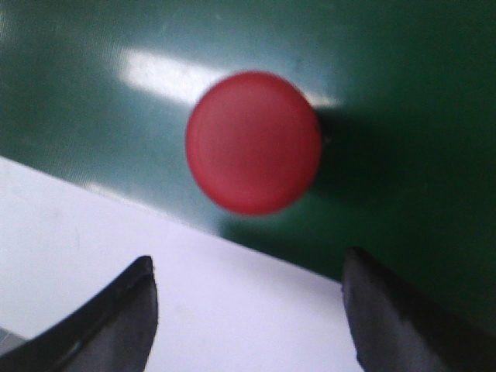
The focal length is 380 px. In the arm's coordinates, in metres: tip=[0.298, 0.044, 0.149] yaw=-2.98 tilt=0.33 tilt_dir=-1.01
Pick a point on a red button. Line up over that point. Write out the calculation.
Red button: at (253, 137)
Where the gripper would land: (272, 236)
Error right in the picture ≈ 0.002 m
Error up in the picture ≈ 0.044 m
Picture right, in the arm's axes = (cos(yaw), sin(yaw)) = (cos(-2.98), sin(-2.98)) = (-0.987, -0.161)
Picture up, in the arm's axes = (-sin(yaw), cos(yaw)) = (0.161, -0.987)
Move = error right * picture right + error up * picture up = 0.002 * (-0.987, -0.161) + 0.044 * (0.161, -0.987) = (0.005, -0.044) m
New position = tip + move = (0.298, 0.044) + (0.005, -0.044) = (0.303, 0.000) m
Distance to move = sqrt(0.005^2 + (-0.044)^2) = 0.044 m
Lined up already (within 0.02 m)? 0.044 >= 0.02, so no
